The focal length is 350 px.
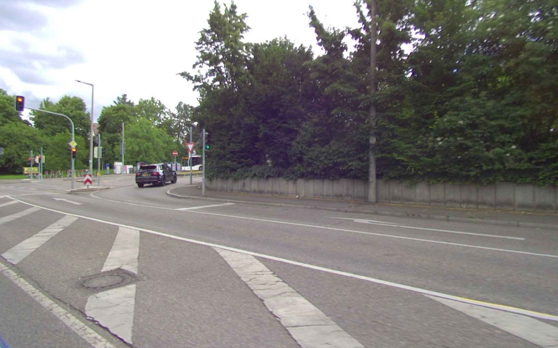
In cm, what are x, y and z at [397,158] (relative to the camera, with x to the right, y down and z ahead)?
(509, -65, 1502)

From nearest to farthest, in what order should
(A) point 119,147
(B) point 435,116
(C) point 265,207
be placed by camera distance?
(B) point 435,116 < (C) point 265,207 < (A) point 119,147

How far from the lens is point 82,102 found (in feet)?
240

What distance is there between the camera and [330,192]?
595 inches

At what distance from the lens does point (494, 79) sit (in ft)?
43.2

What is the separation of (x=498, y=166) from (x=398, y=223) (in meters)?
4.19

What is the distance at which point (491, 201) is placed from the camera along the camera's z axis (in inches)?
446

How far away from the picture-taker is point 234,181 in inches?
740

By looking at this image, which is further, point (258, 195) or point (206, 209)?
point (258, 195)

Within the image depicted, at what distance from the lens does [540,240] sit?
22.6ft

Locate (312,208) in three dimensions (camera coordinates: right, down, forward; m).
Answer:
(1.17, 1.18, 12.31)

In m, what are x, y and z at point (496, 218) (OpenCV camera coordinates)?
(5.44, 1.09, 8.89)

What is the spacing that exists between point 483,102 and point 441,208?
3379 millimetres

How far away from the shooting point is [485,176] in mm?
11295

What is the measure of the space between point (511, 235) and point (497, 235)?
230 mm

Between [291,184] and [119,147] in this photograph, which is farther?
[119,147]

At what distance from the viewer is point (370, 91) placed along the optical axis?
15.7 meters

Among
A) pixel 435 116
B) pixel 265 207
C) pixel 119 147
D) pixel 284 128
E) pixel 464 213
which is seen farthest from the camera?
pixel 119 147

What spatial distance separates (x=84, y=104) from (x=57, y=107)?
5.26 m

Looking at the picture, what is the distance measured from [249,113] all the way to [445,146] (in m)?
9.11

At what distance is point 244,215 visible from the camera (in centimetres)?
1066

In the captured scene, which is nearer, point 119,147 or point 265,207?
point 265,207

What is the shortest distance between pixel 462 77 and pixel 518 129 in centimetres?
225
